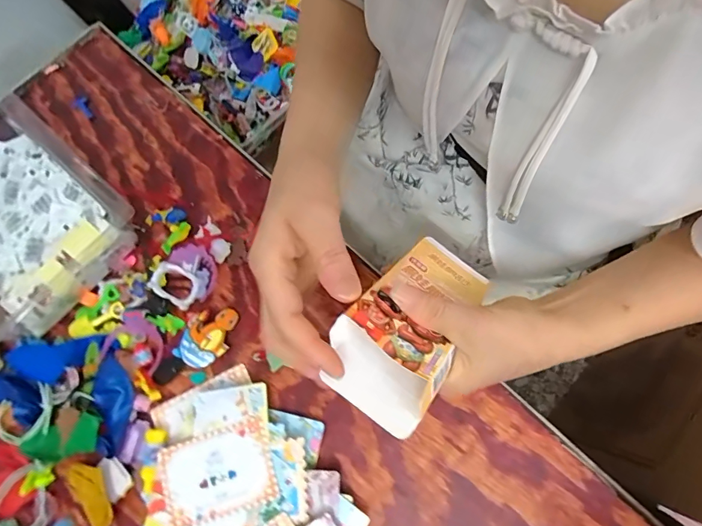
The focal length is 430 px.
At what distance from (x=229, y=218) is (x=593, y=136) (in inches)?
12.60

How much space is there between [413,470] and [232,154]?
1.109ft

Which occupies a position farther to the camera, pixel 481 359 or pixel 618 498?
pixel 618 498

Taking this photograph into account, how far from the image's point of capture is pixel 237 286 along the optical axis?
40.7cm

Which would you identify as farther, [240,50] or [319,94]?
[240,50]

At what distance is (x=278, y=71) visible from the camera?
703mm

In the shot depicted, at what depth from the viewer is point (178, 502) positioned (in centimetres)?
35.0

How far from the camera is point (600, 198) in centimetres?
24.4

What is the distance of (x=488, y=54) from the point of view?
0.771 ft

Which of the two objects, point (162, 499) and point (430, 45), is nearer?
point (430, 45)

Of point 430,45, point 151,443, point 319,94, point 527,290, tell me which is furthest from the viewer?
point 527,290

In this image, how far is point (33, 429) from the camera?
0.38m

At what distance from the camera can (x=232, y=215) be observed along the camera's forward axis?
42.5 centimetres

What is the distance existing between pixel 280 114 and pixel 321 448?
1.647 feet

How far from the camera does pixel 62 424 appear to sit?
383mm

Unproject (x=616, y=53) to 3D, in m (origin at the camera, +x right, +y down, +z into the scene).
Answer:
(0.123, -0.096, 0.189)

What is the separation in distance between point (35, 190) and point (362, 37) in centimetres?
33.2

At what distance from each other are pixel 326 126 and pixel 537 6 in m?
0.16

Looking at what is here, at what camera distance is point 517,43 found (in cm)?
22.2

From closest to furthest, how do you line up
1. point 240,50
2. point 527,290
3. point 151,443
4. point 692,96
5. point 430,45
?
point 692,96
point 430,45
point 151,443
point 527,290
point 240,50

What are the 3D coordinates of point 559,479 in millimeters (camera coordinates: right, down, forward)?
(169, 175, 336)

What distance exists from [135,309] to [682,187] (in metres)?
0.42

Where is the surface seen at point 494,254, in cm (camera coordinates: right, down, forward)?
(12.8, -0.7, 37.1)
